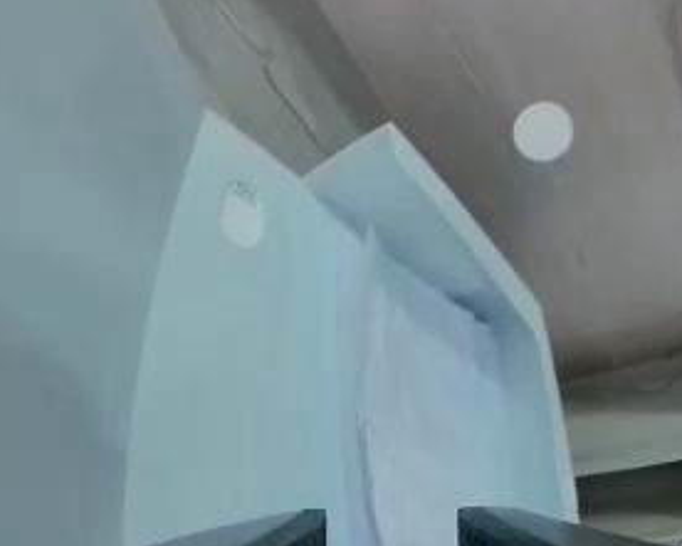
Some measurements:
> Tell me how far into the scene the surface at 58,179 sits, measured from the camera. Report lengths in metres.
0.098 metres
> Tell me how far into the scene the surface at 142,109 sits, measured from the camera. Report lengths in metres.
0.128 metres
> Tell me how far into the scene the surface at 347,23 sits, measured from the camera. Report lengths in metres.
0.286 metres
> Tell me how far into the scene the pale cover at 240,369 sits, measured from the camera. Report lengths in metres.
0.125 metres
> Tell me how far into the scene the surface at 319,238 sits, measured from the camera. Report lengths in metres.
0.183 metres
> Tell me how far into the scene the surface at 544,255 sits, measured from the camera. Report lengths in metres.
0.332 metres
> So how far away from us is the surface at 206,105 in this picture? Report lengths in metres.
0.154 metres
